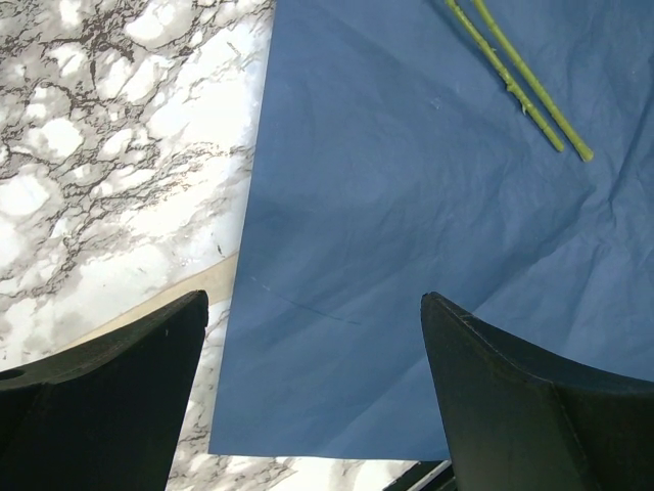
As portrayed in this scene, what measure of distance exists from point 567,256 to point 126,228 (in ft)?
1.045

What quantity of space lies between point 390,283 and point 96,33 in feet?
0.777

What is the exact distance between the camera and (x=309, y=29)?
232mm

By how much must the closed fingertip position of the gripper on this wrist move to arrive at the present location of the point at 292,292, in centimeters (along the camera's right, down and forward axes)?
(-1.8, 0.8, 11.2)

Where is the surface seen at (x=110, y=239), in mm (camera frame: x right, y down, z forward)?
(-141, -7, 256)

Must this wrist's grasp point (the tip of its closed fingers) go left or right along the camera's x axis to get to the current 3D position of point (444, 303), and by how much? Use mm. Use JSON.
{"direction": "right", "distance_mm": 43}

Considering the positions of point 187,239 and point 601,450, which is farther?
point 187,239

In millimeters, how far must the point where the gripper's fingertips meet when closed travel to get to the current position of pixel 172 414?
59

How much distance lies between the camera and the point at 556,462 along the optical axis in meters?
0.064

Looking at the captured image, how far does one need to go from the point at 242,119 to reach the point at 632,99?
0.890 feet

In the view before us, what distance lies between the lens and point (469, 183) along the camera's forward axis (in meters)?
0.278

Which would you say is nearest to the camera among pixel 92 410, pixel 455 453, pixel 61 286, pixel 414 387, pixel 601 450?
pixel 601 450

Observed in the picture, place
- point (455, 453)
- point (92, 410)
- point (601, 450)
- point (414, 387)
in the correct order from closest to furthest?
1. point (601, 450)
2. point (92, 410)
3. point (455, 453)
4. point (414, 387)

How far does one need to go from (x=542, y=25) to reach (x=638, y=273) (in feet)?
0.679

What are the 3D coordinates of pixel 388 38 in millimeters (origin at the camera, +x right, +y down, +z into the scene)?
(37, -131, 246)

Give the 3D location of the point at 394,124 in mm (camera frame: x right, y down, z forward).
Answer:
(42, -81, 257)

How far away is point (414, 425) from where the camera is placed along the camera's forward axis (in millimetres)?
324

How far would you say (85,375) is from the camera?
0.076 m

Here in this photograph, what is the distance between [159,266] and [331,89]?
0.159 meters

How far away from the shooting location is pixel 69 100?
232 mm

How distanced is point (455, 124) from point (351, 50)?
0.083 metres

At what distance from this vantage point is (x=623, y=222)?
0.304 metres

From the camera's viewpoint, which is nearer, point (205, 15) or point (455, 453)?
point (455, 453)

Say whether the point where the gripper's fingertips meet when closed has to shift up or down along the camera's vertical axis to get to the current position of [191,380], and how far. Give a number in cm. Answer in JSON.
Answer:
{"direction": "down", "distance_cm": 2.5}

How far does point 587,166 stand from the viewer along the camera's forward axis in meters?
0.288

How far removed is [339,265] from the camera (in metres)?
0.265

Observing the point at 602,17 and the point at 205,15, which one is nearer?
the point at 205,15
